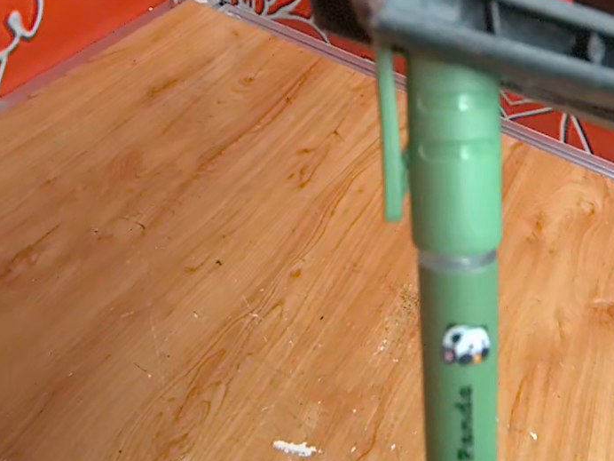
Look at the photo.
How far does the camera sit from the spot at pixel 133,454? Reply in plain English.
The range from the camera to the spot at pixel 133,454 is 44.0 centimeters.
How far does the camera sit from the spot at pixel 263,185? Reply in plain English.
The range from the camera to the spot at pixel 263,185 is 58.4 centimeters.
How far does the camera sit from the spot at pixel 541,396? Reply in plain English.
The range from the camera to the spot at pixel 541,396 is 44.3 centimeters.
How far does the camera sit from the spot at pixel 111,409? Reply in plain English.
The range from the camera to the spot at pixel 111,409 is 45.9 centimeters.
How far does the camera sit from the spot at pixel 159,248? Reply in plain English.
The range from the camera to the spot at pixel 159,248 is 54.3 centimeters.
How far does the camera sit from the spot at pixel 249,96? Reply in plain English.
The range from the camera to the spot at pixel 249,96 is 66.7 centimeters.
